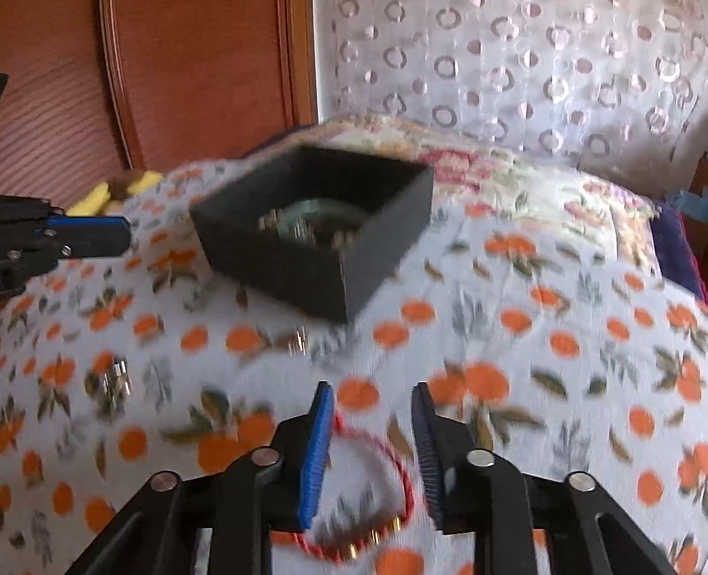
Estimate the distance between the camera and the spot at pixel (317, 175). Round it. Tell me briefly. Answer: About 11 inches from the camera.
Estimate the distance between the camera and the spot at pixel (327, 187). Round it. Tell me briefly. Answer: About 11 inches from the camera.
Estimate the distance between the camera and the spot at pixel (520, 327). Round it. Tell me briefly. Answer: About 7 inches from the camera.
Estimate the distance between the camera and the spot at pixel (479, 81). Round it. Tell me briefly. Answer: About 63 inches from the camera.
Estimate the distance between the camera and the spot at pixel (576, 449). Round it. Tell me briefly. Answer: About 5 inches from the camera.
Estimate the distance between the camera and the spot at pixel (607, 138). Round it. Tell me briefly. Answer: About 54 inches from the camera.
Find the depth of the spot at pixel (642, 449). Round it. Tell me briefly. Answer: Approximately 5 inches.
